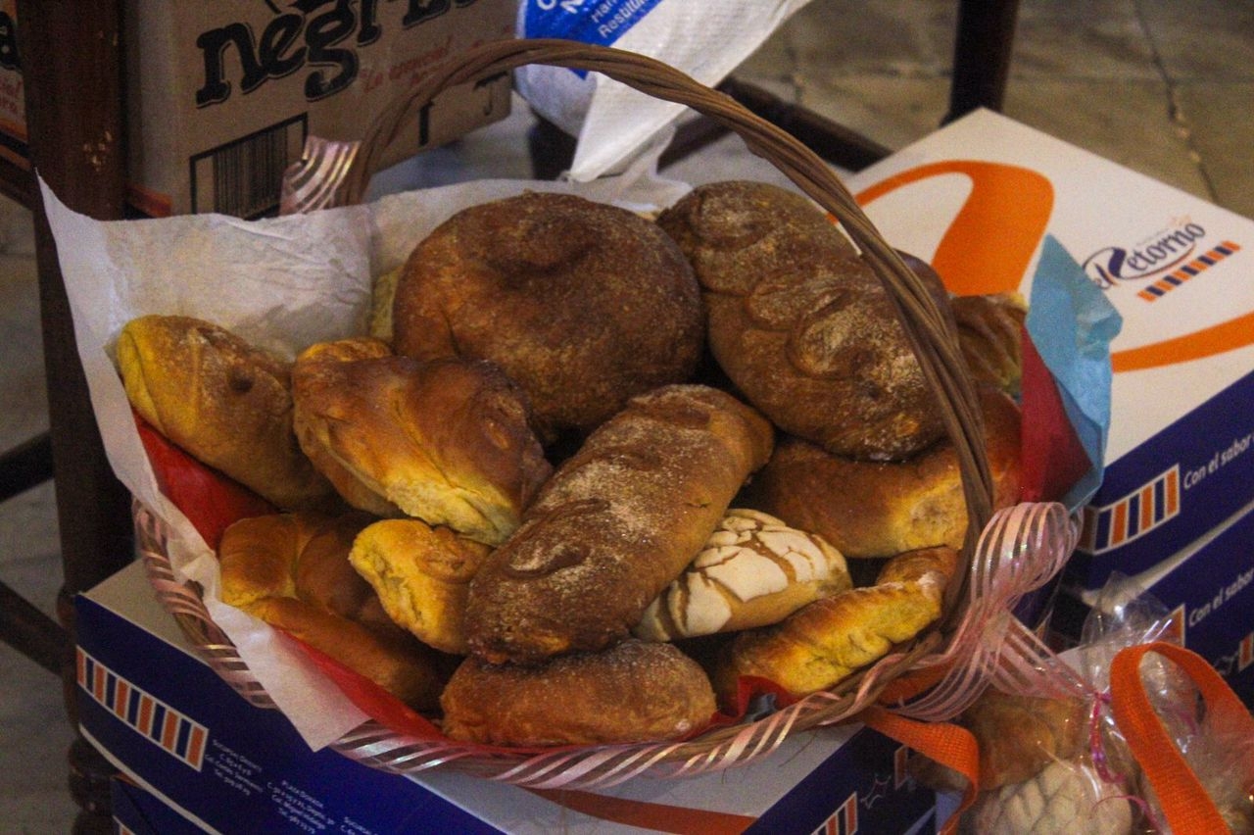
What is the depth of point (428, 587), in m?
1.287
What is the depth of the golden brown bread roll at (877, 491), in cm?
135.3
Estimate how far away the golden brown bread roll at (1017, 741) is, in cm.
137.9
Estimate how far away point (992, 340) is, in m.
1.463
